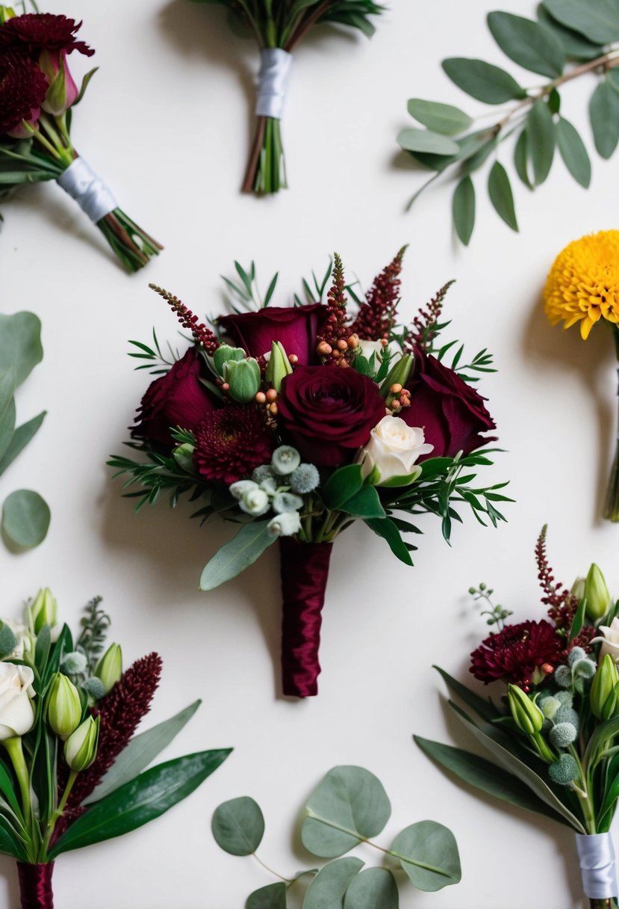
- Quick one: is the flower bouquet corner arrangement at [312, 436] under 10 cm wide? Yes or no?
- no
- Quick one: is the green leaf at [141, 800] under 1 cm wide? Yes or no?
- no
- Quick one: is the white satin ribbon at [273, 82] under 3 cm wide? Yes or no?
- yes
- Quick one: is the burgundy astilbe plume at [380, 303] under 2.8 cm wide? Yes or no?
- yes
